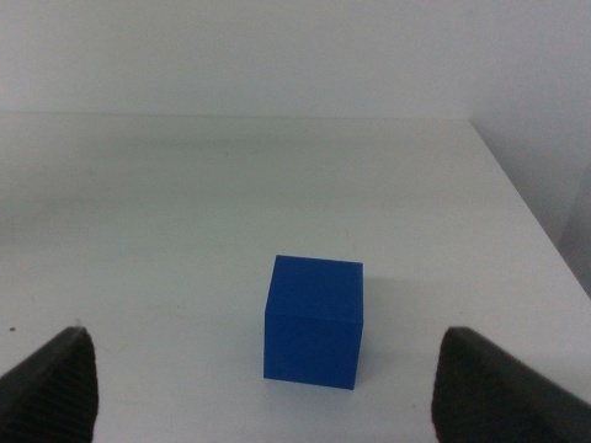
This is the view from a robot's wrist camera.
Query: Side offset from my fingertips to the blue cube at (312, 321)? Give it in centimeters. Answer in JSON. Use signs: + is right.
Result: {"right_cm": 3.0}
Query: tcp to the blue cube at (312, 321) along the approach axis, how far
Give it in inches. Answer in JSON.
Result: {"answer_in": 5.7}
